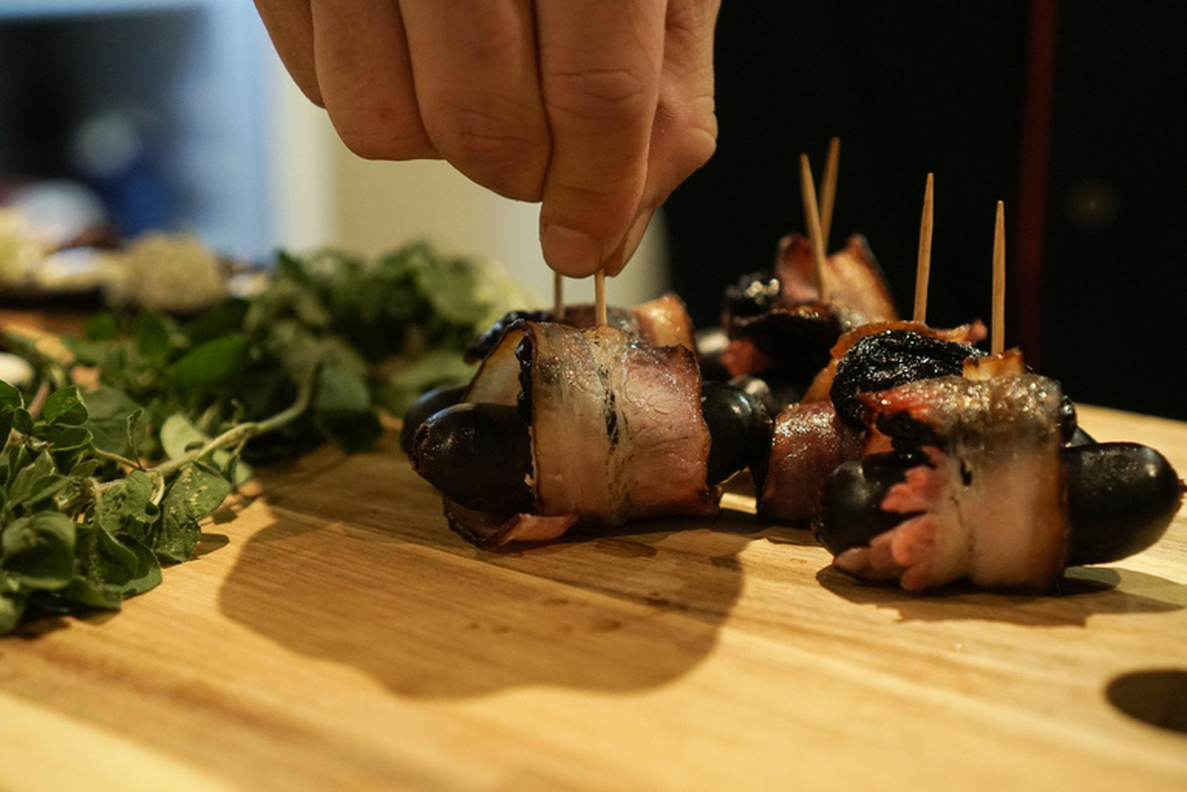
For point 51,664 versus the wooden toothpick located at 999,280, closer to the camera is point 51,664.
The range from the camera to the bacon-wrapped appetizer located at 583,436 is 0.272 m.
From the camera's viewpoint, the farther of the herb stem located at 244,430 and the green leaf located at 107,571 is the herb stem.
